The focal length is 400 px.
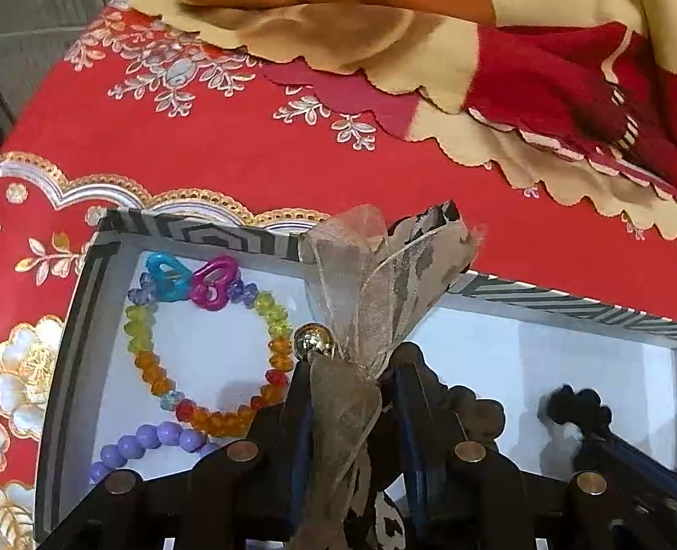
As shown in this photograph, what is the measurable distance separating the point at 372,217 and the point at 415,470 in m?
0.081

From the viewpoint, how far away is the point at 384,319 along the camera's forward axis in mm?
122

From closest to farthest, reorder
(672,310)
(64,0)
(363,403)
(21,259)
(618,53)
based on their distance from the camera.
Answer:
(363,403) < (21,259) < (672,310) < (618,53) < (64,0)

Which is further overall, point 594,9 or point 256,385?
point 594,9

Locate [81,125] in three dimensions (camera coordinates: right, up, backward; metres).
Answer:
(-0.144, 0.083, -0.181)

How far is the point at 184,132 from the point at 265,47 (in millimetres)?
78

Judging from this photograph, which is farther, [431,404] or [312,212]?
[312,212]

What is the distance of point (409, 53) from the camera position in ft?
0.700

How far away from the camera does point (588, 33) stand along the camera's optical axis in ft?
0.755

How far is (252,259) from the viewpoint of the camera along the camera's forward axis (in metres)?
0.158

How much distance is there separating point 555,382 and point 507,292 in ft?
0.203

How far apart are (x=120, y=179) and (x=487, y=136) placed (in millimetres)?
208

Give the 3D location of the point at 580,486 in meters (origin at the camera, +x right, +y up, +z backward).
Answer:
(0.047, -0.042, -0.061)

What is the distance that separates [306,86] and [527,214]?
14.8 centimetres

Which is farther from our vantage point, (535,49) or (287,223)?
(535,49)

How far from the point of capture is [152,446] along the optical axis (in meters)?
0.136

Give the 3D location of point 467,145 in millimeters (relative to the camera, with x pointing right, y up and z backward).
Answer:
(74, 76, -218)

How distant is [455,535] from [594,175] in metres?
0.259

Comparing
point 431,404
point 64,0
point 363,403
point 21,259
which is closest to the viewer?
point 431,404

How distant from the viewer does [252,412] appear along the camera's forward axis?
14.5 centimetres

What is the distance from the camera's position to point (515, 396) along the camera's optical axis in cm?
17.0

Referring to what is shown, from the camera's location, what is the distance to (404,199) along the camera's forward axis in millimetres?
201

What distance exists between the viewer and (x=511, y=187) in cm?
21.7
